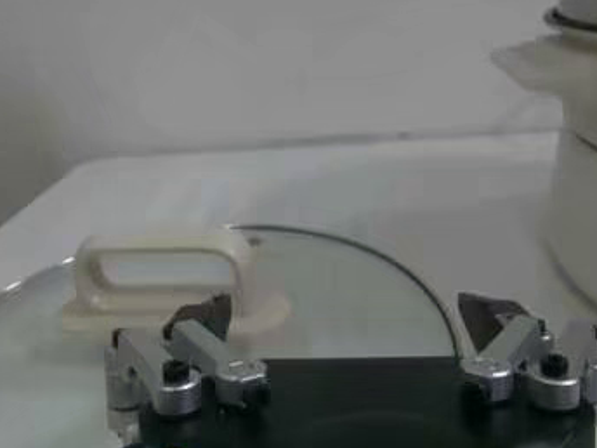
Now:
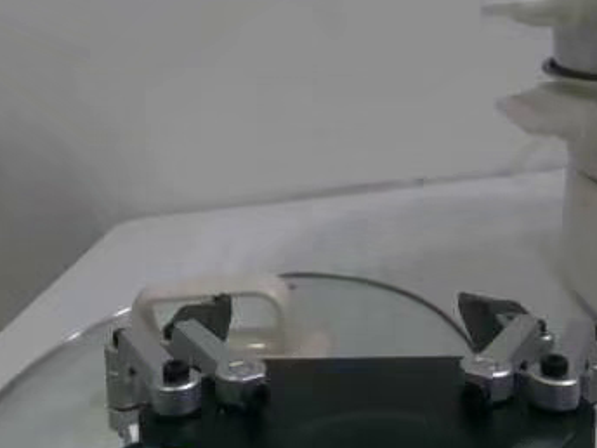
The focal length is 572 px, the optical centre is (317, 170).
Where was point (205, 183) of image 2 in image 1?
[176, 126]
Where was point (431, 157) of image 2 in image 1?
[415, 111]
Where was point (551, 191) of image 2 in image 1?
[540, 155]
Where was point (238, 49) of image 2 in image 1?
out of view
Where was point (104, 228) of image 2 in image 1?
[67, 168]
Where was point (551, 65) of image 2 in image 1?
[553, 15]
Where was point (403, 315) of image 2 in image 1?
[373, 278]
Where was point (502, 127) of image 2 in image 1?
[491, 85]
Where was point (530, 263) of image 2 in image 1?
[510, 229]
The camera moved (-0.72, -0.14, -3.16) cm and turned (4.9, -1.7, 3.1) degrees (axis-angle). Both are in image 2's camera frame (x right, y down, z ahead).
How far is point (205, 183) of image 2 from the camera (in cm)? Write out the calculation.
Same point in image 1: (176, 126)
Lens distortion: small
Without the rotation = (176, 126) rotated by (-4.9, 1.7, -3.1) degrees = (193, 182)
Disparity in x = 193 − 205 = -12 px
Pixels from centre = 193 − 317 = -124 px
Depth = (focal length × move right − pixels from centre × move ahead) ÷ disparity = (572 × (-0.72) − (-124) × (-3.16)) ÷ (-12) = (-411.84 − 391.84) ÷ (-12) = -803.68 ÷ (-12) = 67.0 cm
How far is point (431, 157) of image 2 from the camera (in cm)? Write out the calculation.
Same point in image 1: (415, 111)
Lens distortion: small
Without the rotation = (415, 111) rotated by (-4.9, 1.7, -3.1) degrees = (430, 154)
Disparity in y = 154 − 157 = -3 px, too small to triangulate
Depth by eye ≈ 64.6 cm
